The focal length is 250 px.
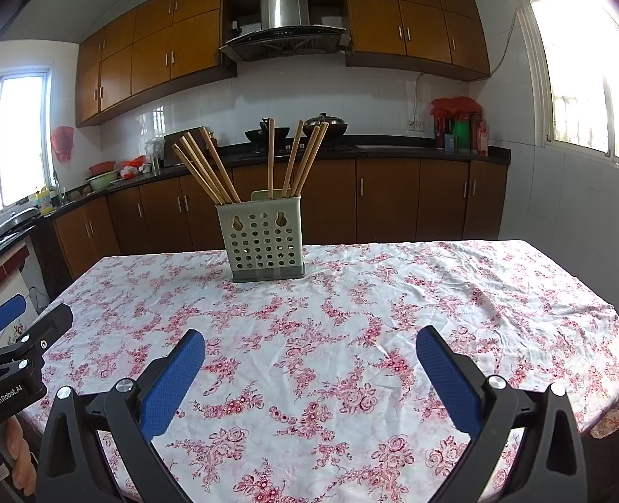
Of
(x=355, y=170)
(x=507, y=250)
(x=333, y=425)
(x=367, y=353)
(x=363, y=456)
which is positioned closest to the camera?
(x=363, y=456)

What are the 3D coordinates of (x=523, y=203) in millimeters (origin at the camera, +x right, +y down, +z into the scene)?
(1434, -334, 1235)

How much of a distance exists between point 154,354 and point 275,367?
0.547ft

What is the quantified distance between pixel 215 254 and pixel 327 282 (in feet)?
0.887

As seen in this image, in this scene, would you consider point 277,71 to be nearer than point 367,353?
No

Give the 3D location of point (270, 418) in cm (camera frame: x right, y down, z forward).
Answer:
(-3.7, 15.6, 20.0)

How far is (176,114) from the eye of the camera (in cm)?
176.6

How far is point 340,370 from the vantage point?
251 millimetres

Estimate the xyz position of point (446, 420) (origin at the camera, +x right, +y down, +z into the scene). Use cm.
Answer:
(13.0, 15.9, 17.5)

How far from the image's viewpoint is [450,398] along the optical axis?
7.2 cm

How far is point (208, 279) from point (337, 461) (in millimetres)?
371

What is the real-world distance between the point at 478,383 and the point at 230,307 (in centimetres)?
35.1

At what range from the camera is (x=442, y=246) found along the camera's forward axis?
514mm

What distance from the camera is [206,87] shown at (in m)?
1.680

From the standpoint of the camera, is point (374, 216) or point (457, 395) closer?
point (457, 395)

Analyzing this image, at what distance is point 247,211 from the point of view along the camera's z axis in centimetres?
37.1

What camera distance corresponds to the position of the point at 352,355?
0.269 meters

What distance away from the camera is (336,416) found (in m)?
0.199

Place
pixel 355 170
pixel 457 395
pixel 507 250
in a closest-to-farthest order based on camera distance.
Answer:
pixel 457 395, pixel 507 250, pixel 355 170

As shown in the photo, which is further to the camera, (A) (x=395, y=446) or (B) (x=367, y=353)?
(B) (x=367, y=353)

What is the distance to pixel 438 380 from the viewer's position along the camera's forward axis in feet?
0.275

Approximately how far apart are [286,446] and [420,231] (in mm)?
1627

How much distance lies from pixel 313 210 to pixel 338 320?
126.6 centimetres
